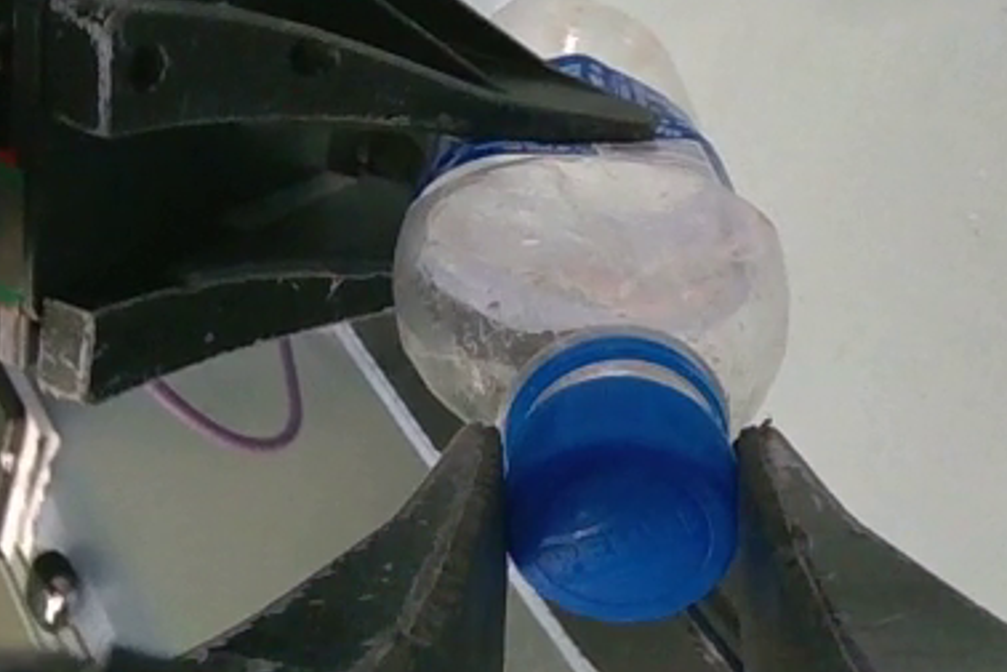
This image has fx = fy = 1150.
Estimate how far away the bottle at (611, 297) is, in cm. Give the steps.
Physical size: about 6.7 cm
Edges: (431, 391), (762, 219)
Apparent size = sqrt((762 - 431)^2 + (391 - 219)^2) = 373 px
Distance from the camera = focal length * physical size / apparent size = 1150 * 6.7 / 373 = 20.7 cm
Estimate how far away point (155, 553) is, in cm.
71.9
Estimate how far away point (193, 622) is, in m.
0.69
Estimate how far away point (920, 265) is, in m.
0.37
